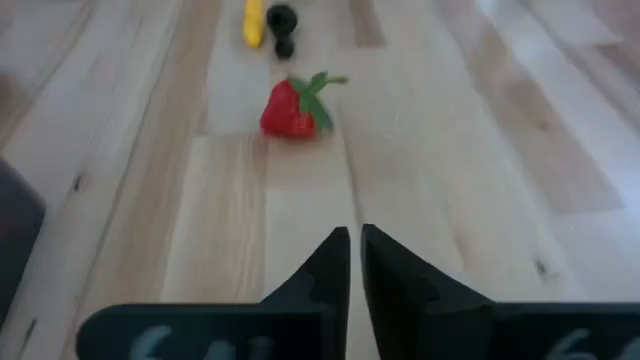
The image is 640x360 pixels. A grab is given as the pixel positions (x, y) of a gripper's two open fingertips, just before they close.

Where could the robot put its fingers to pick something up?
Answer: [[263, 95], [335, 136]]

